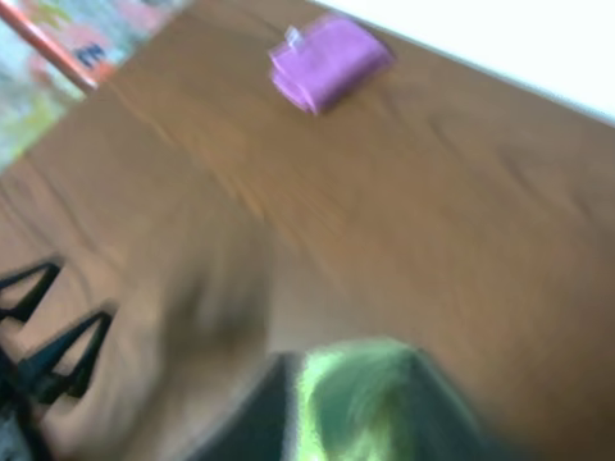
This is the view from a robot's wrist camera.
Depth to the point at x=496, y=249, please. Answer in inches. 17.7 inches
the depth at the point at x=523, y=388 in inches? 15.2 inches
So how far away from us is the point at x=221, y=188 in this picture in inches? 24.4 inches
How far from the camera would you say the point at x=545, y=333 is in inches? 15.7 inches
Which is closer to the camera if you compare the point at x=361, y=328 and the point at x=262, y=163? the point at x=361, y=328
